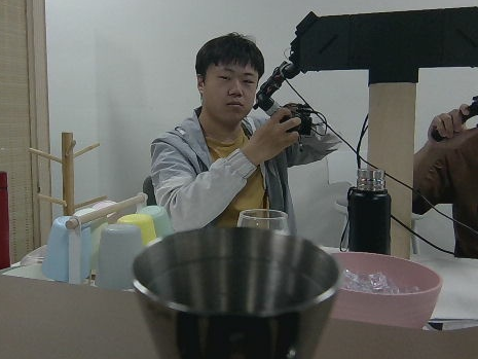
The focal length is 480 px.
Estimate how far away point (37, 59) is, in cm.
195.0
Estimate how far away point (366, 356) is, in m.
0.432
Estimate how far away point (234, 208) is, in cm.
131.8
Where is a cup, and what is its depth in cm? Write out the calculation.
Position in the image: (270, 219)
Edge pixels: (238, 215), (287, 223)
Size in the image = sqrt((287 - 238)**2 + (223 - 215)**2) = 50 px
True size ~ 6.2 cm
Depth = focal length * true size / size in the image = 480 * 6.2 / 50 = 59.5 cm
